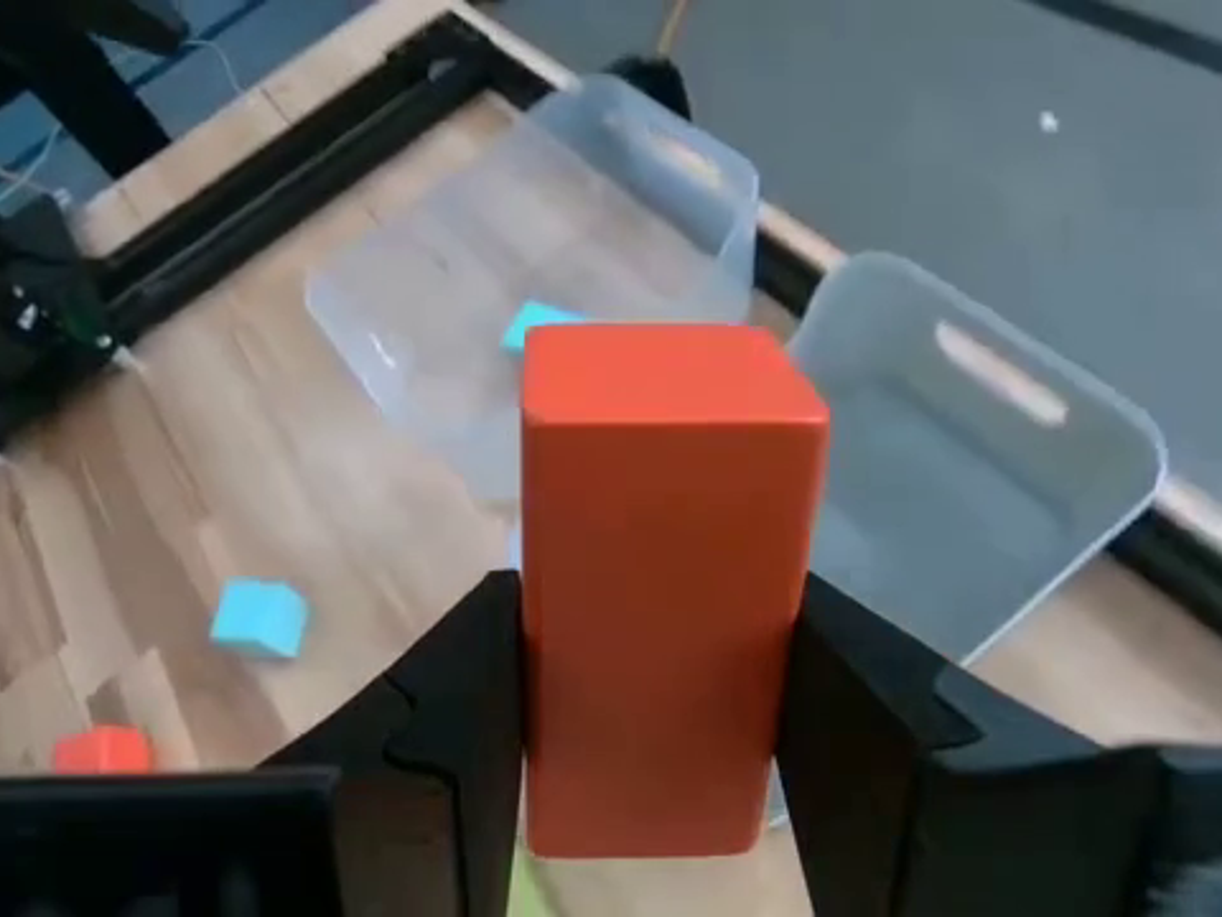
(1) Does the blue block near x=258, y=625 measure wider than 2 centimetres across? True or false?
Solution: True
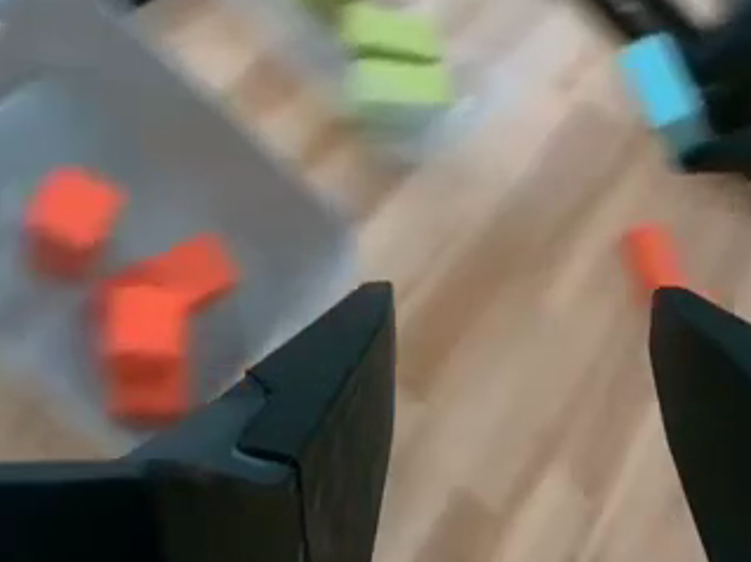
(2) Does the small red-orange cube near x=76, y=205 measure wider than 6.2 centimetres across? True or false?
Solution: False
